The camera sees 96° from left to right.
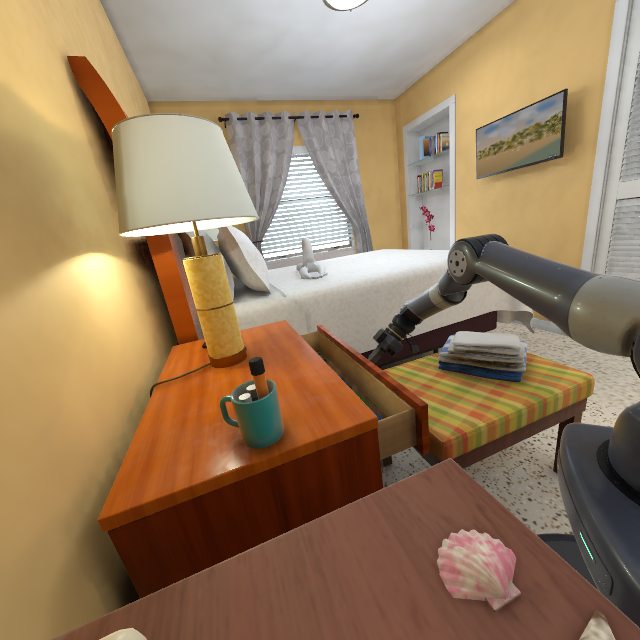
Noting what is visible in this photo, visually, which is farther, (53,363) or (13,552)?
(53,363)

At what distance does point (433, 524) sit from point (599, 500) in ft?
0.828

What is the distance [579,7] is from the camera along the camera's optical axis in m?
1.753

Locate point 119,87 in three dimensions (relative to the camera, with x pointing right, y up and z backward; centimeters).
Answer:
(-109.0, 126.4, -154.3)

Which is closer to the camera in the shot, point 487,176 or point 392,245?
point 487,176

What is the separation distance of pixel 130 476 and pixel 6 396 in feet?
0.712

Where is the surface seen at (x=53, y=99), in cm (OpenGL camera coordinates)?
(-66.0, 54.6, -70.3)

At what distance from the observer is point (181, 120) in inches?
24.22

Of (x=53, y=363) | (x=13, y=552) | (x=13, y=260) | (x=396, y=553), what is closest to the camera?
(x=396, y=553)

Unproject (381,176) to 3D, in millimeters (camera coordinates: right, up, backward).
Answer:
(784, 1830, -3620)

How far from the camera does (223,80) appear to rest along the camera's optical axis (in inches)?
99.25

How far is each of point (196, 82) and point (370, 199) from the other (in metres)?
2.148

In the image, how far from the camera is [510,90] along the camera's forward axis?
7.296 feet

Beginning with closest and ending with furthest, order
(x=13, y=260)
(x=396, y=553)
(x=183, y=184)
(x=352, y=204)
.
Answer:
(x=396, y=553)
(x=13, y=260)
(x=183, y=184)
(x=352, y=204)

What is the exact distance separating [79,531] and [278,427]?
0.328 meters

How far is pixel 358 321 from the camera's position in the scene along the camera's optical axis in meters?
1.519

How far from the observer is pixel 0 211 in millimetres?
430

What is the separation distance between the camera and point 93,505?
0.479m

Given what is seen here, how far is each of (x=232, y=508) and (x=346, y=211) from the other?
11.300 feet

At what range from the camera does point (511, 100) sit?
87.93 inches

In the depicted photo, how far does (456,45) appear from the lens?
2.516 meters

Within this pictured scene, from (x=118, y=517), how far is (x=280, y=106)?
3.700 metres
